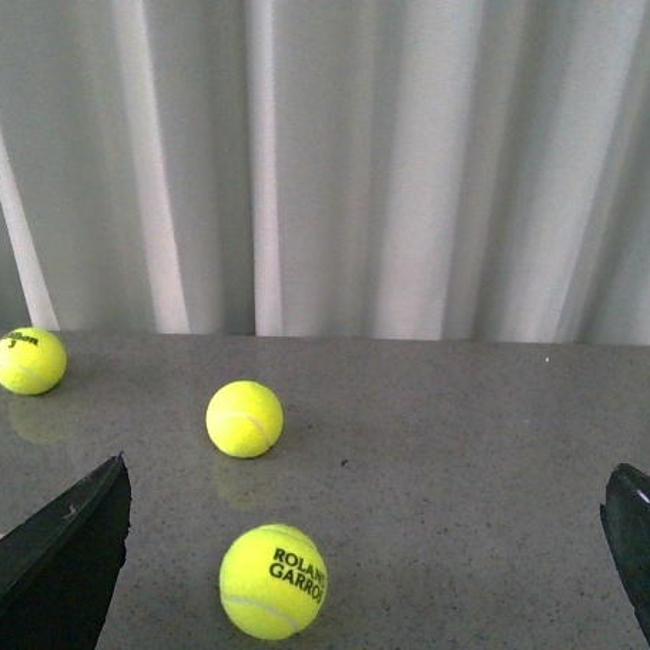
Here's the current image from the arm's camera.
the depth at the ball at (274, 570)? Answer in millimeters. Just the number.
332
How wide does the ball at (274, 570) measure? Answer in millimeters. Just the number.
65
